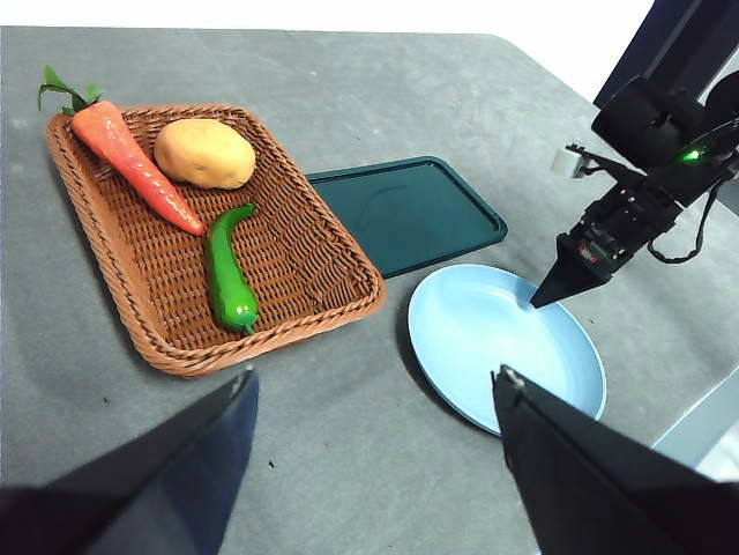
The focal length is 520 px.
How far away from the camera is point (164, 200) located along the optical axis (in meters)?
0.459

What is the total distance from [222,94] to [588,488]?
68.9 cm

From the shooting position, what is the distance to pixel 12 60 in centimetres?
59.3

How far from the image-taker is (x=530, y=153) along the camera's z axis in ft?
2.719

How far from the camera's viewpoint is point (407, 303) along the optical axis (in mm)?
525

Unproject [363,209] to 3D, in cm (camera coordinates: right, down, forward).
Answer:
(-1.7, -7.8, 59.9)

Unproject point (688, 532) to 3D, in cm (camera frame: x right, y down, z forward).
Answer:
(3.8, 3.1, 6.4)

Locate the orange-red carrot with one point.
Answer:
(133, 165)

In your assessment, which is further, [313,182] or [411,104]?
[411,104]

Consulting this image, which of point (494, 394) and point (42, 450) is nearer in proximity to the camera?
point (494, 394)

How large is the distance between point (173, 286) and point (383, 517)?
24.6cm

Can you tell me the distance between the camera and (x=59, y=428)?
347 millimetres

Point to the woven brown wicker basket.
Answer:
(318, 313)

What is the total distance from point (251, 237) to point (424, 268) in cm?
18.7

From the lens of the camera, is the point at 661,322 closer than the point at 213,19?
Yes

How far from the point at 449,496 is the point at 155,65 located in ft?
2.024

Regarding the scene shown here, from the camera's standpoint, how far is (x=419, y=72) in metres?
0.906

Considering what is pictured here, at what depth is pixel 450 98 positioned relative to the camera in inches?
34.52

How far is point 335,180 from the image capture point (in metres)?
0.620

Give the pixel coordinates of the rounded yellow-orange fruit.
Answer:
[206,152]
